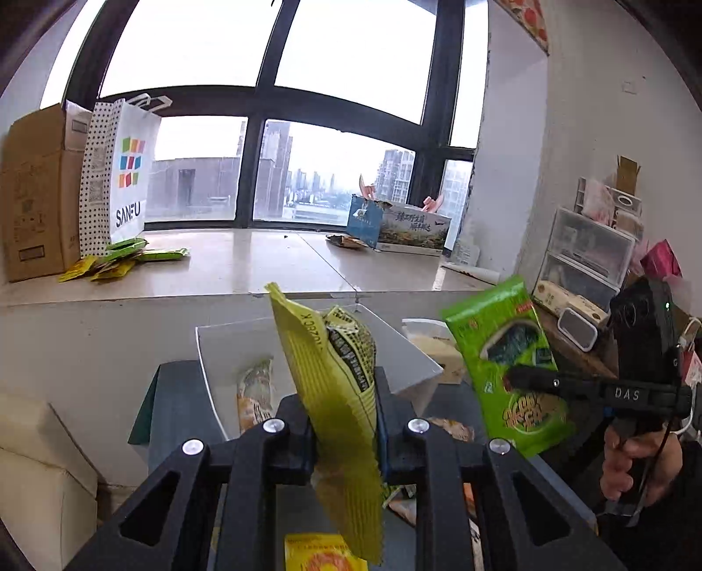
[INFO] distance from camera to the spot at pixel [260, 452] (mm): 65
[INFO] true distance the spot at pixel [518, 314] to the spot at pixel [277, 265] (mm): 506
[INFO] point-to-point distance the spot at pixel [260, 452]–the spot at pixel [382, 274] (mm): 607
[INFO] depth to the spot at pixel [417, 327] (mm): 490
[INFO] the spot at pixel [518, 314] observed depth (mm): 181
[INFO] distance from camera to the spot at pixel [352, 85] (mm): 780
